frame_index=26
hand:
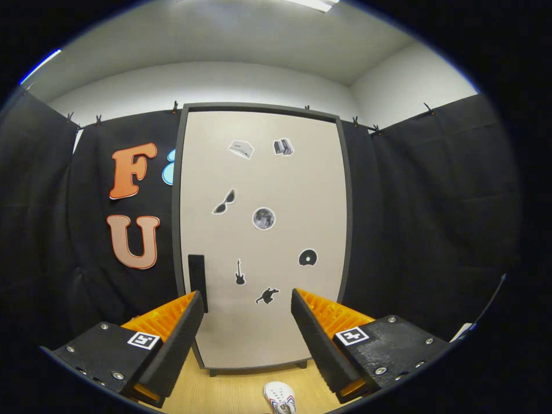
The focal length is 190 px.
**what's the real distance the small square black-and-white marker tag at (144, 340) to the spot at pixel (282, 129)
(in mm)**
about 425 millimetres

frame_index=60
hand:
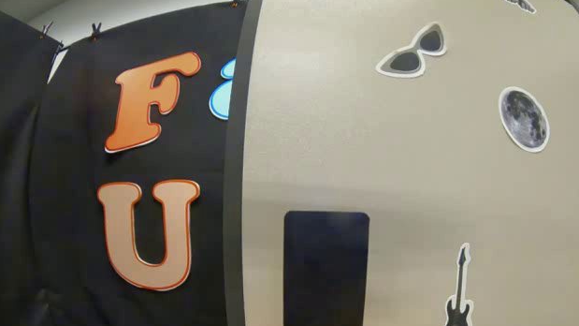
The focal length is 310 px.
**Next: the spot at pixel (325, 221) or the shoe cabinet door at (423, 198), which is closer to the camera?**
the spot at pixel (325, 221)

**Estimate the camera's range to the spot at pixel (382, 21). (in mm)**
about 158 millimetres

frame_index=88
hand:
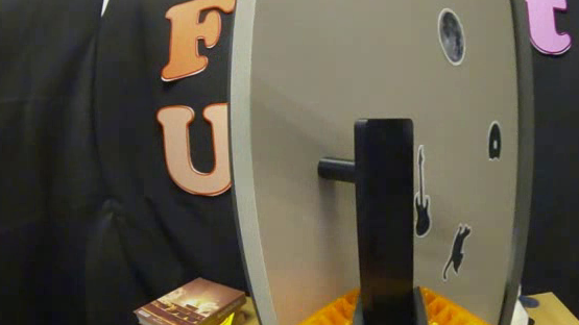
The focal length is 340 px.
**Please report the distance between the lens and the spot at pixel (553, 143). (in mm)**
about 729 millimetres

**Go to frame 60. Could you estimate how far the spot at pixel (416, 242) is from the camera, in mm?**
about 134 millimetres

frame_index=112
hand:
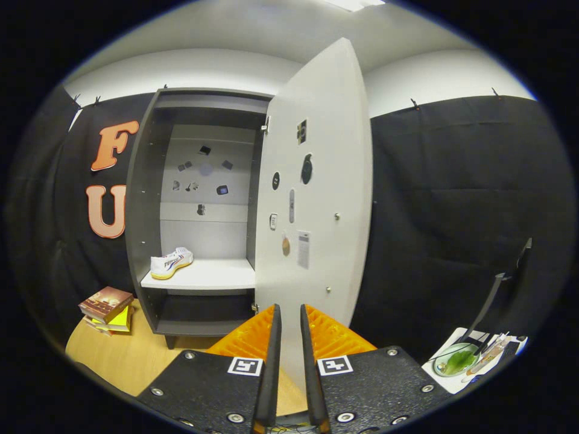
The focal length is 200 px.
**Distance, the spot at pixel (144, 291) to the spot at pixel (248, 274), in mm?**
about 318 millimetres

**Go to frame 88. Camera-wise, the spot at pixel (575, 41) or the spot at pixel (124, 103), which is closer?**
the spot at pixel (575, 41)

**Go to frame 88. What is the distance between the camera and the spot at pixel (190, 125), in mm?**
about 969 millimetres

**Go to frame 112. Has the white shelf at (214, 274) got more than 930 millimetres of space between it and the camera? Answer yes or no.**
no

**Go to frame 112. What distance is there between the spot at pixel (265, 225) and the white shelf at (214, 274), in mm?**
about 262 millimetres

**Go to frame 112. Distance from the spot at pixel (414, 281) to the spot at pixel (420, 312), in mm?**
about 208 millimetres

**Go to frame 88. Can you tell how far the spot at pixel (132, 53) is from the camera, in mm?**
about 1033 millimetres

